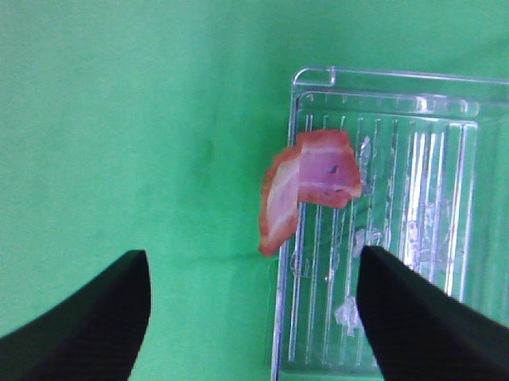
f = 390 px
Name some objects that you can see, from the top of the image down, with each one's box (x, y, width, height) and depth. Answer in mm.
- clear plastic tray: [271, 67, 238, 314], 253 mm
- pink meat piece: [259, 129, 103, 127], 247 mm

